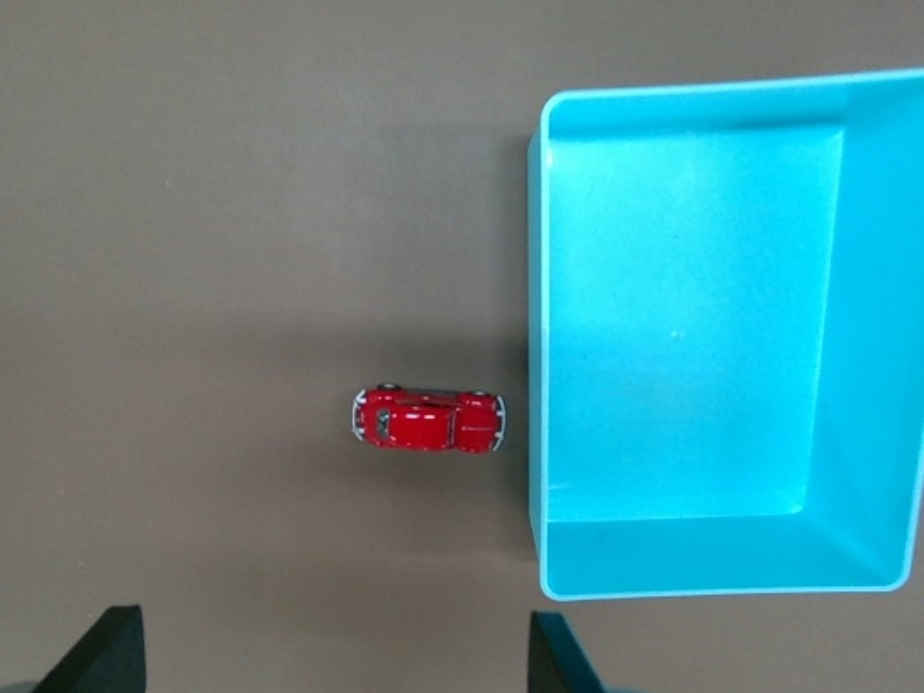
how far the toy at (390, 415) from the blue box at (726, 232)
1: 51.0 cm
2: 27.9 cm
2
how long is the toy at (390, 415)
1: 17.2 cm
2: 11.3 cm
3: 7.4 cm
2
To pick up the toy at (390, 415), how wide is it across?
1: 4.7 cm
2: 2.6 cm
1
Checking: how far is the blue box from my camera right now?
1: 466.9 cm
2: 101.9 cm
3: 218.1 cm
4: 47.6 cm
4
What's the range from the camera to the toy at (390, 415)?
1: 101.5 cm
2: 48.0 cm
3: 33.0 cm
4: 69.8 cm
2
